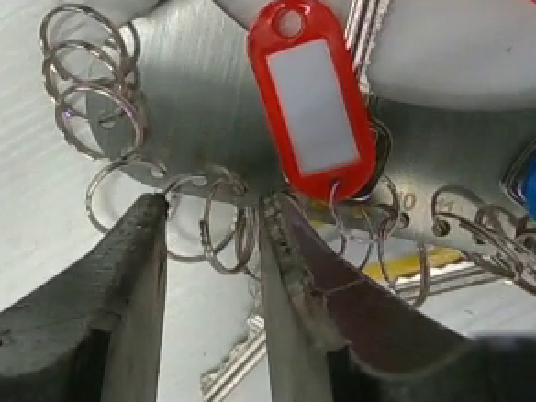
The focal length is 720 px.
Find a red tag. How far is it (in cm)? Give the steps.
Location: (318, 118)
Edges: (267, 112), (357, 85)
Size in the image = √((357 - 267)² + (112 - 85)²) = 94 px
Physical size ≈ 2.1 cm
Distance from the camera = focal length · physical size / size in the image = 720 · 2.1 / 94 = 16.1 cm
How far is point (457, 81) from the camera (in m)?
0.169
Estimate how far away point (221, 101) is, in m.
0.174
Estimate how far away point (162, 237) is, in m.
0.127
